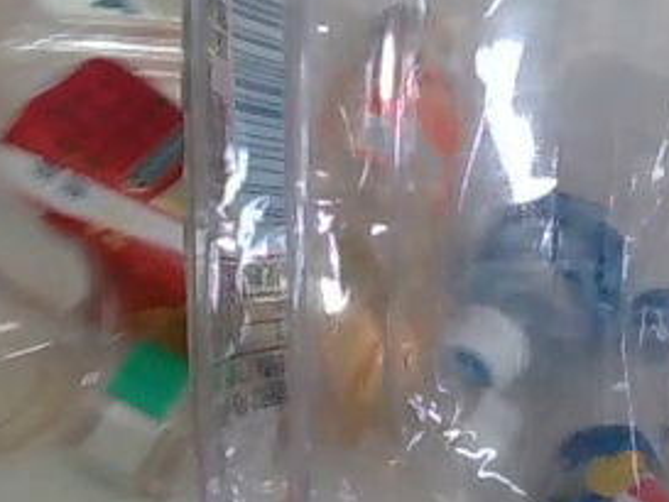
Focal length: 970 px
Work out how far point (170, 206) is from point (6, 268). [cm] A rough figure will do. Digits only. 5
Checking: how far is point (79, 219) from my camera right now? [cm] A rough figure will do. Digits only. 30
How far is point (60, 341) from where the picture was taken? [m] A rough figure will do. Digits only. 0.28
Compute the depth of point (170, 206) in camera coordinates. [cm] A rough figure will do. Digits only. 30
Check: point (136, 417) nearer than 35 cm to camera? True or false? True.
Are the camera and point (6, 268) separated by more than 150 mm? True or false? True.
